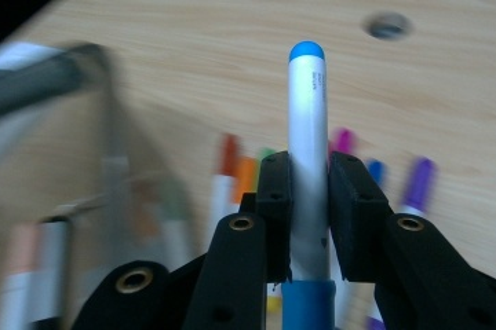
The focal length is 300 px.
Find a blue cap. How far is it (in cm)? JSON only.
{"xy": [306, 47], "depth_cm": 11.2}
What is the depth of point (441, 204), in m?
0.227
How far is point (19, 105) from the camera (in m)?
0.205
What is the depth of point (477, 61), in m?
0.291
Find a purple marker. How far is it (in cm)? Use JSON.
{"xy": [420, 182], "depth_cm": 23.0}
